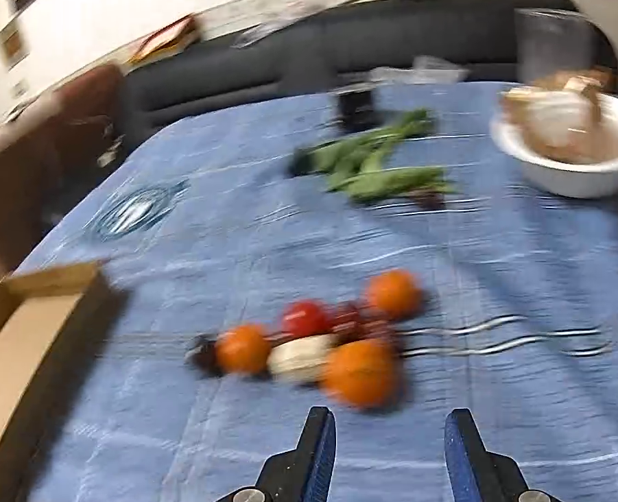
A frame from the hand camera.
i need the depth for the spot at pixel (x=148, y=253)
1. 26.5 centimetres
2. 42.5 centimetres
Answer: 2.
Camera-to-spot at pixel (x=363, y=361) range?
1. 6.9 centimetres
2. 12.0 centimetres
3. 21.0 centimetres
Answer: 3.
What's the z-distance of the spot at pixel (x=382, y=113) from the camera?
1. 25.3 centimetres
2. 55.1 centimetres
Answer: 2.
Tell me which of the spot at pixel (x=103, y=393) and the spot at pixel (x=371, y=377) is more distant from the lens.
1. the spot at pixel (x=103, y=393)
2. the spot at pixel (x=371, y=377)
Answer: 1.
Work out how far the spot at pixel (x=173, y=62) is from the spot at pixel (x=103, y=393).
1. 157.9 centimetres
2. 80.6 centimetres
Answer: 1.
What's the range from the camera to the spot at pixel (x=276, y=42)?
1. 78.2 centimetres
2. 133.2 centimetres
Answer: 2.
Judge whether the spot at pixel (x=173, y=62) lies more than 220 centimetres away from the camera.
1. No
2. Yes
Answer: 1.
